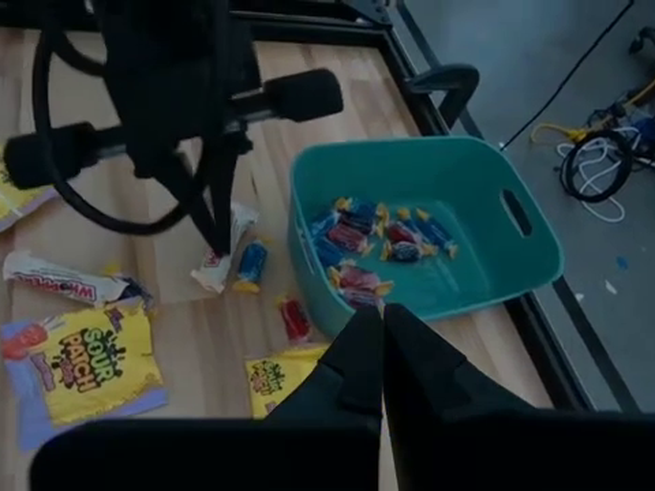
> I'd like the distance from the camera to point [506, 310]. Report lengths in meters.
The camera is 0.405 m from point [506, 310].
> Depth to point [249, 259], please. Report lengths in meters.
Estimated at 0.352 m.
> Which is the closer of the two, point [330, 330] or point [471, 303]?
Looks like point [330, 330].
